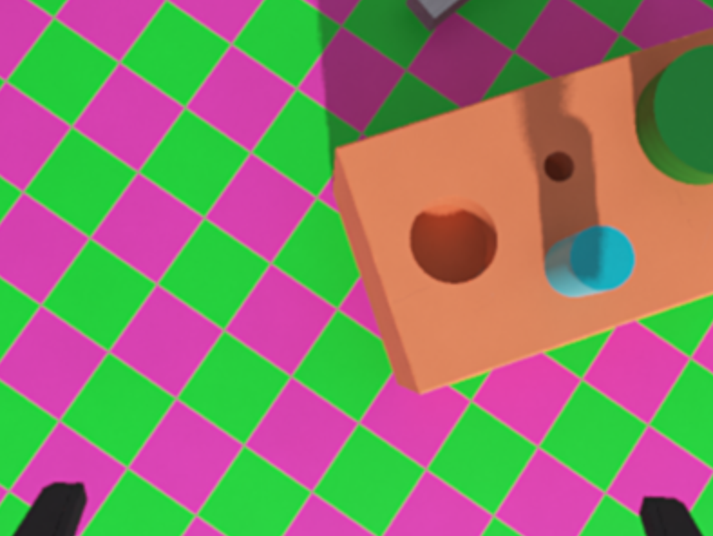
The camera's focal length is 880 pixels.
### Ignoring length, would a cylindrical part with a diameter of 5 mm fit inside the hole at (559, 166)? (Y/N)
Y

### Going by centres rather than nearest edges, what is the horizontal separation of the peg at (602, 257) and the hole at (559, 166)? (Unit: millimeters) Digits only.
24

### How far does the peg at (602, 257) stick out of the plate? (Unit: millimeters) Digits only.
21

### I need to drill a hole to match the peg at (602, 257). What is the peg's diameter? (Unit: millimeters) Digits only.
14

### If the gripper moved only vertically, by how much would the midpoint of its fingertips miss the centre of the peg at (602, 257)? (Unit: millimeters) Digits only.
68

